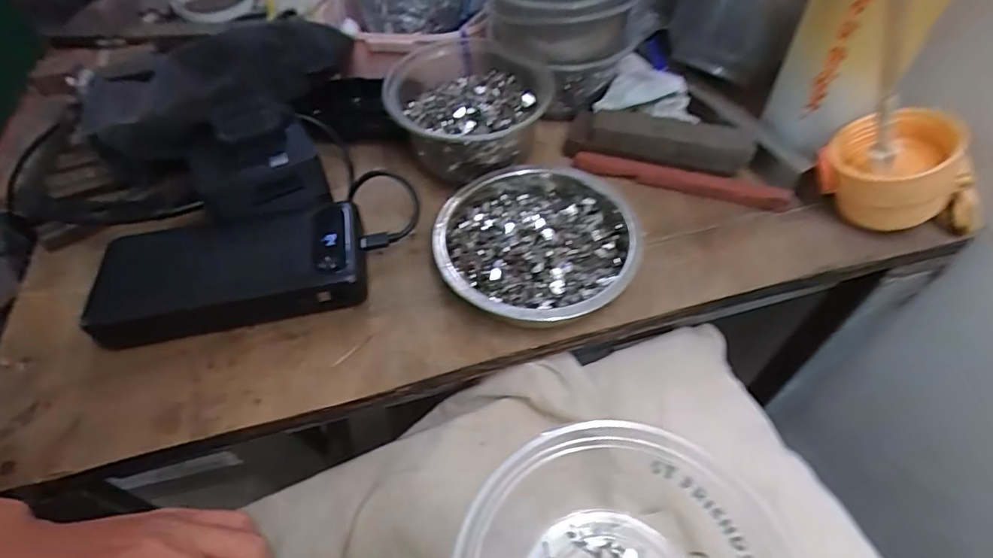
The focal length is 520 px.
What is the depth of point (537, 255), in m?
0.308
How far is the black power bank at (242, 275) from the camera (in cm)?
32.3
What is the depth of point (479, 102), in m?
0.356
